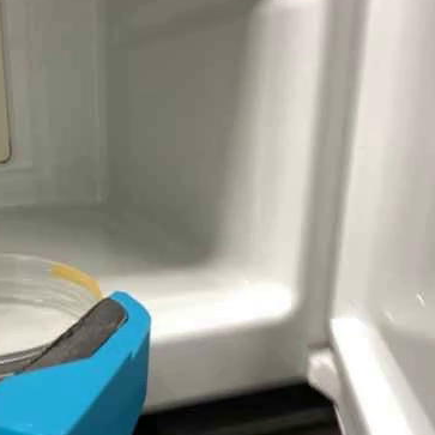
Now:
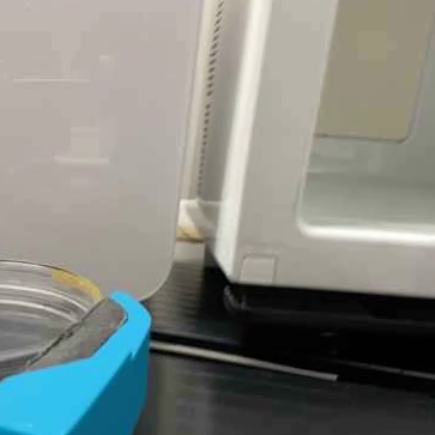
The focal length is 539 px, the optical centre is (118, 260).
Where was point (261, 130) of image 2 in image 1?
out of view
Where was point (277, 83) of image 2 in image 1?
out of view
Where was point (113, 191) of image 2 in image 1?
out of view
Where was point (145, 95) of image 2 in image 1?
out of view
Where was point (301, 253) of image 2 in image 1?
out of view
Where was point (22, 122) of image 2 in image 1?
out of view
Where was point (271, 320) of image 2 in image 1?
out of view
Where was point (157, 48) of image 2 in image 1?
out of view
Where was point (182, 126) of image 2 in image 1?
out of view
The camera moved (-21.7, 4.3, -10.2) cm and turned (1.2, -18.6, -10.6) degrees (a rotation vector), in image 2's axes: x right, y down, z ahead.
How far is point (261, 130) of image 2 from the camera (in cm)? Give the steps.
In image 1: out of view, so can't triangulate
Estimated depth ~ 28.3 cm
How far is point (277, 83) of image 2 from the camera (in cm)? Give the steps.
In image 1: out of view, so can't triangulate
Estimated depth ~ 27.4 cm
